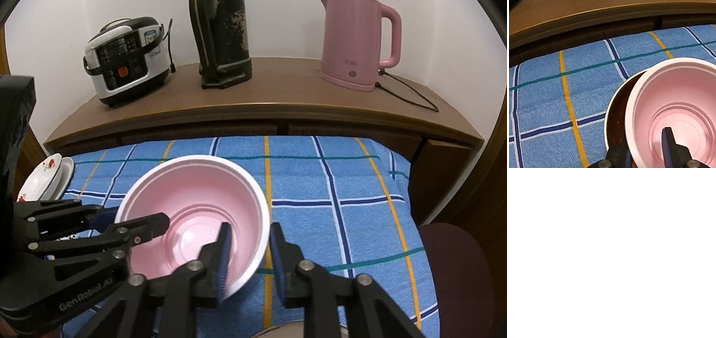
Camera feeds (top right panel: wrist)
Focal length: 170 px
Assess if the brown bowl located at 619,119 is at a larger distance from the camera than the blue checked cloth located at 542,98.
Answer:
no
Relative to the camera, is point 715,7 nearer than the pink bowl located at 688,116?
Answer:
no
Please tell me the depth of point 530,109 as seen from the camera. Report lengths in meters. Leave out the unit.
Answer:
0.198
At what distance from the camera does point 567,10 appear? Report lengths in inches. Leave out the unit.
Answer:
10.3
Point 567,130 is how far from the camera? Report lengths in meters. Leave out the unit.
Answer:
0.182
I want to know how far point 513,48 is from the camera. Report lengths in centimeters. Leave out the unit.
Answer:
25.7
